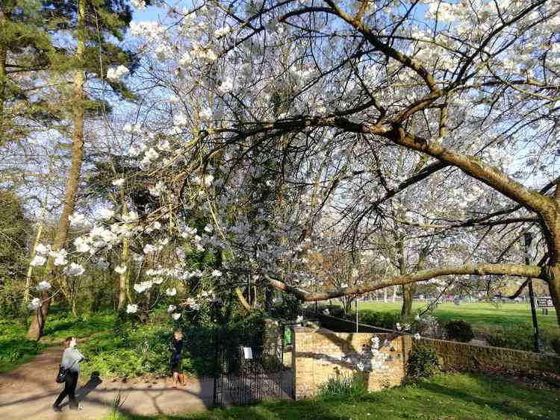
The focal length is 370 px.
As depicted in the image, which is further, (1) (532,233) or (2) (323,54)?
(1) (532,233)

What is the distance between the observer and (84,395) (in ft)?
25.6

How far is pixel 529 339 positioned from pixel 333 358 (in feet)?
21.9

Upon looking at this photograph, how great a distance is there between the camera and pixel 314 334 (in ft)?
27.5

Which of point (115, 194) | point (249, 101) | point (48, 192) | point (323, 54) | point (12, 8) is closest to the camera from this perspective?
point (323, 54)

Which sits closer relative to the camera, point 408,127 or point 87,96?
point 408,127

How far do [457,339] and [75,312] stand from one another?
19510 mm

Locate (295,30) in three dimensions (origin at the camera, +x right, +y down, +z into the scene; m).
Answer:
(0.20, -2.36, 4.82)

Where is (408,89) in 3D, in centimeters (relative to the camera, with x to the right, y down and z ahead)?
(207, -193, 592)

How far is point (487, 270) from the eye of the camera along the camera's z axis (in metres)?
3.12

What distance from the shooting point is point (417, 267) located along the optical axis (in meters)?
12.4

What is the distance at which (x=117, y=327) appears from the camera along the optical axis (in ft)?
45.1

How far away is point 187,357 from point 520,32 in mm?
10101

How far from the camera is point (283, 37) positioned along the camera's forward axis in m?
4.11

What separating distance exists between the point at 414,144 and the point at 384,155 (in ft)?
13.6

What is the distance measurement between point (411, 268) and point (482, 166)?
40.1 ft

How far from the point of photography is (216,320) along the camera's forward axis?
12.2 meters

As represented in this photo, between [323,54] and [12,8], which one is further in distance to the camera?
[12,8]

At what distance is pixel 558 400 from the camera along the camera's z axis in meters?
7.27

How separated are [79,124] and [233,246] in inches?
391

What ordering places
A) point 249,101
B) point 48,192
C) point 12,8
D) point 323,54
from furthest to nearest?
point 48,192 → point 12,8 → point 249,101 → point 323,54

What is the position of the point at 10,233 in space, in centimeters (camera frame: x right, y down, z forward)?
(-900, 80, 1226)

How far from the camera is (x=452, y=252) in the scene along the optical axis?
1055cm
